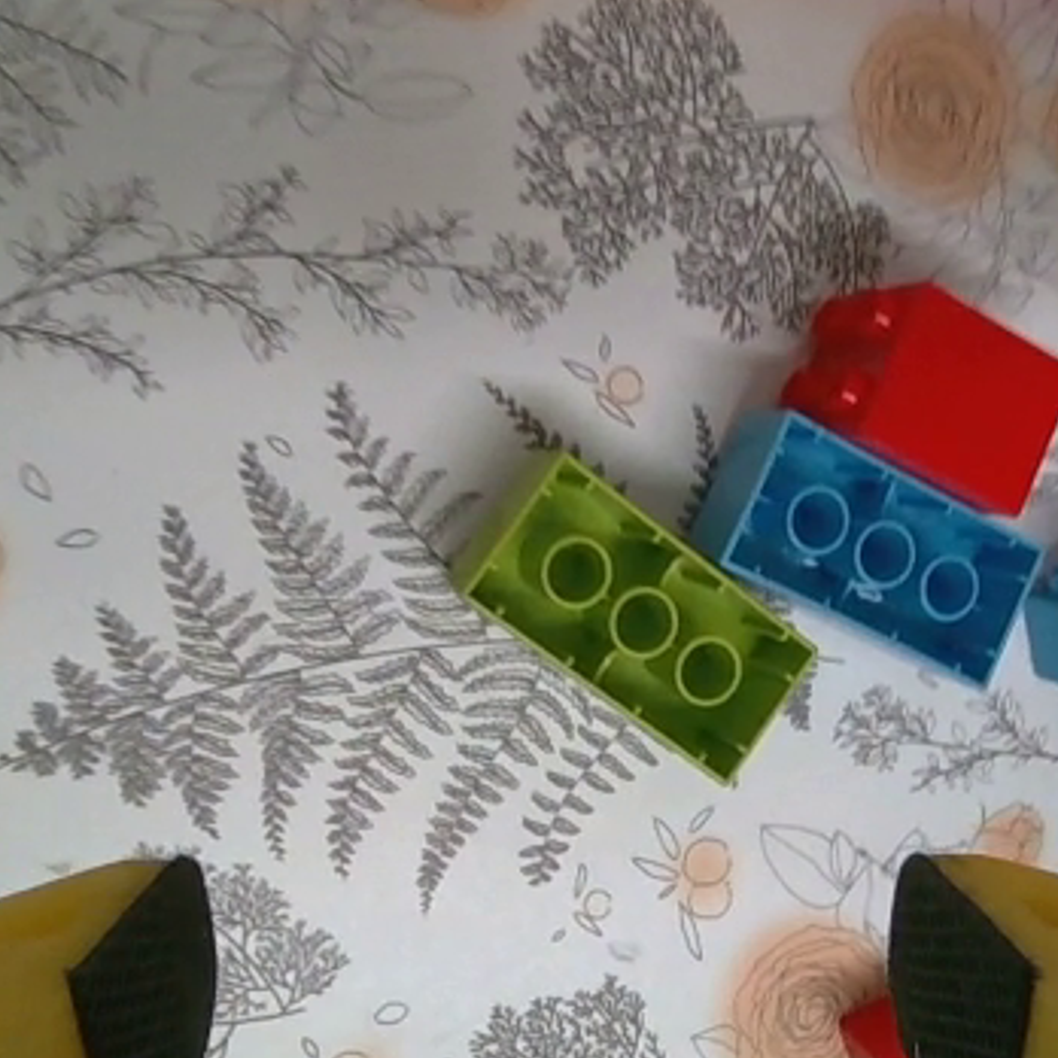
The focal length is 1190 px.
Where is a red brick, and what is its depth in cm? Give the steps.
Pixel: (943, 393)
Edges: (811, 320), (1048, 445)
Apparent size = √((1048 - 811)² + (445 - 320)²) = 268 px
Actual size ≈ 5.1 cm
Depth = focal length × actual size / apparent size = 1190 × 5.1 / 268 = 22.6 cm
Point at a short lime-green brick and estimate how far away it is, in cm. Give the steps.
Pixel: (633, 615)
Edges: (502, 512), (771, 720)
Apparent size = √((771 - 502)² + (720 - 512)²) = 340 px
Actual size ≈ 6.5 cm
Depth = focal length × actual size / apparent size = 1190 × 6.5 / 340 = 22.8 cm
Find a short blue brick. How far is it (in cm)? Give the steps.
Pixel: (877, 545)
Edges: (718, 470), (1015, 618)
Apparent size = √((1015 - 718)² + (618 - 470)²) = 332 px
Actual size ≈ 6.8 cm
Depth = focal length × actual size / apparent size = 1190 × 6.8 / 332 = 24.4 cm
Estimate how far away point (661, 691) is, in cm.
22.7
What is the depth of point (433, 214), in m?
0.224
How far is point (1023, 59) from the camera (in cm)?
25.5
